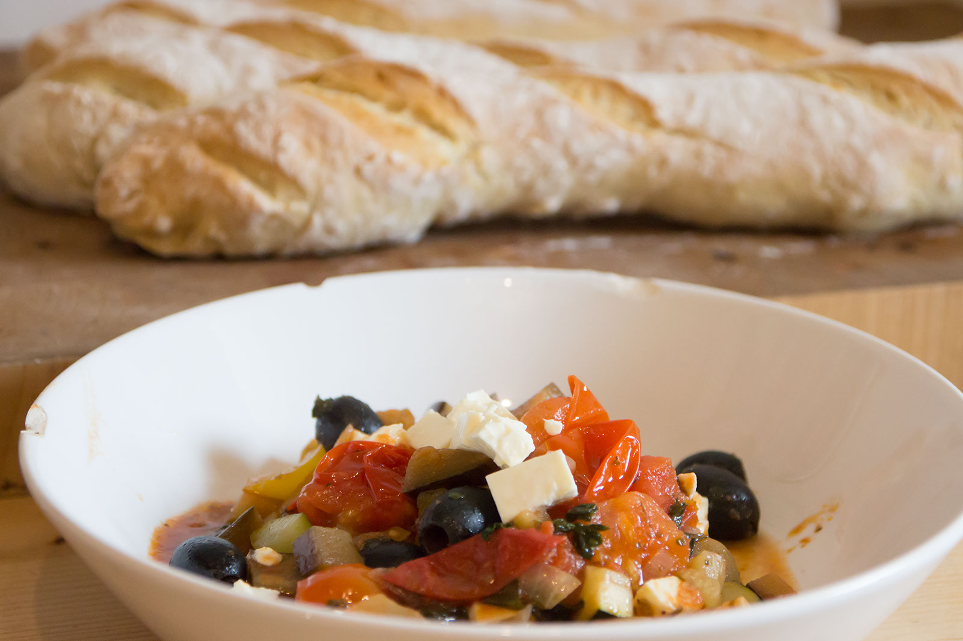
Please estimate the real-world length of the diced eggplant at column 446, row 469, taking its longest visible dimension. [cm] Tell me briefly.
Best guess, 2.3 cm.
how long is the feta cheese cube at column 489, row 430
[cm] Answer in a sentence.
It measures roughly 2.2 cm.
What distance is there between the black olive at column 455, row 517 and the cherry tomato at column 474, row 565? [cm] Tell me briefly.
Straight line: 1.3 cm.
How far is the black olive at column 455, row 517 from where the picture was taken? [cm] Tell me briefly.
Looks like 30.0 cm.
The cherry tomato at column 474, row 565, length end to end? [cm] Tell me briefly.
Estimated 4.1 cm.
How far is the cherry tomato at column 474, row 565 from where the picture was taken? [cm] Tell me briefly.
Maybe 29.4 cm.
